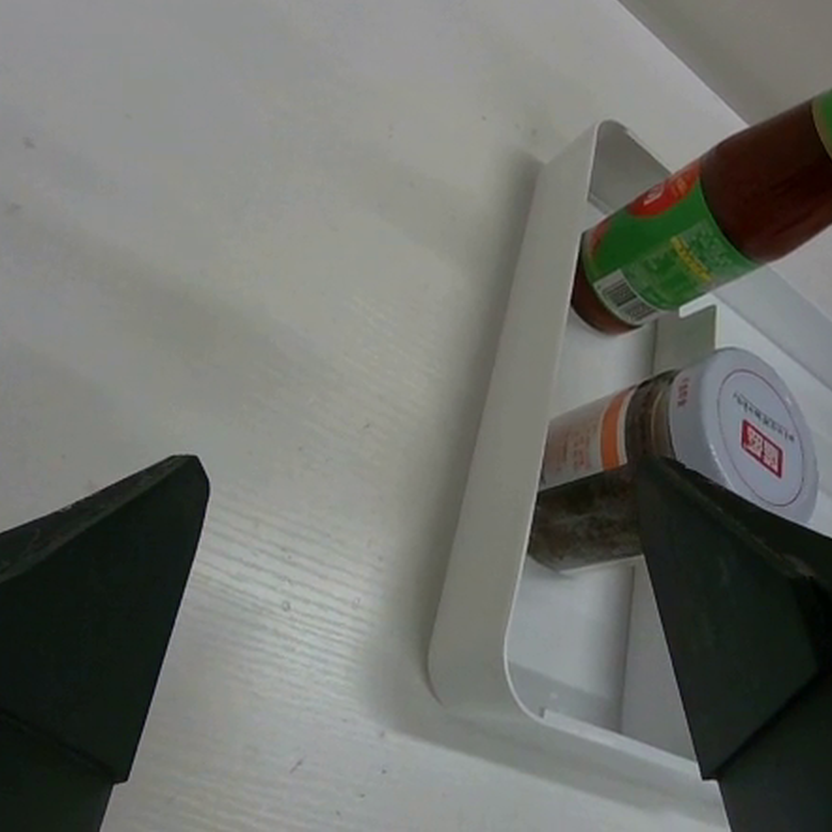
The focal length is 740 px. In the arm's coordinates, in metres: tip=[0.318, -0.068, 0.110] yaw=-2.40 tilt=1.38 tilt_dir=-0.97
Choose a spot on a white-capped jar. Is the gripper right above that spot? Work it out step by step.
White-capped jar: at (723, 416)
Where the gripper would land: (236, 560)
Offset right in the picture ~ 0.107 m
Offset up in the picture ~ 0.039 m
Picture right, in the arm's axes = (cos(yaw), sin(yaw)) = (cos(-2.40), sin(-2.40)) = (-0.737, -0.675)
Picture up, in the arm's axes = (-sin(yaw), cos(yaw)) = (0.675, -0.737)
Move = offset right * picture right + offset up * picture up = 0.107 * (-0.737, -0.675) + 0.039 * (0.675, -0.737) = (-0.053, -0.101) m
Target = tip + move = (0.318, -0.068) + (-0.053, -0.101) = (0.265, -0.169) m
Distance to move = sqrt((-0.053)**2 + (-0.101)**2) = 0.114 m
Lined up (within 0.02 m)? 0.114 >= 0.02, so no
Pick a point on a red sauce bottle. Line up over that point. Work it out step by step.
Red sauce bottle: at (748, 202)
Where the gripper would land: (236, 560)
Offset right in the picture ~ 0.140 m
Offset up in the picture ~ 0.132 m
Picture right, in the arm's axes = (cos(yaw), sin(yaw)) = (cos(-2.40), sin(-2.40)) = (-0.737, -0.675)
Picture up, in the arm's axes = (-sin(yaw), cos(yaw)) = (0.675, -0.737)
Move = offset right * picture right + offset up * picture up = 0.140 * (-0.737, -0.675) + 0.132 * (0.675, -0.737) = (-0.014, -0.192) m
Target = tip + move = (0.318, -0.068) + (-0.014, -0.192) = (0.304, -0.260) m
Distance to move = sqrt((-0.014)**2 + (-0.192)**2) = 0.193 m
Lined up before the move (within 0.02 m)? 0.193 >= 0.02, so no
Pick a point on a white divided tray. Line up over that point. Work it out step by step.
White divided tray: at (556, 661)
Where the gripper would land: (236, 560)
Offset right in the picture ~ 0.127 m
Offset up in the picture ~ -0.021 m
Picture right, in the arm's axes = (cos(yaw), sin(yaw)) = (cos(-2.40), sin(-2.40)) = (-0.737, -0.675)
Picture up, in the arm's axes = (-sin(yaw), cos(yaw)) = (0.675, -0.737)
Move = offset right * picture right + offset up * picture up = 0.127 * (-0.737, -0.675) + (-0.021) * (0.675, -0.737) = (-0.108, -0.070) m
Target = tip + move = (0.318, -0.068) + (-0.108, -0.070) = (0.210, -0.138) m
Distance to move = sqrt((-0.108)**2 + (-0.070)**2) = 0.129 m
Lined up before the move (within 0.02 m)? 0.129 >= 0.02, so no
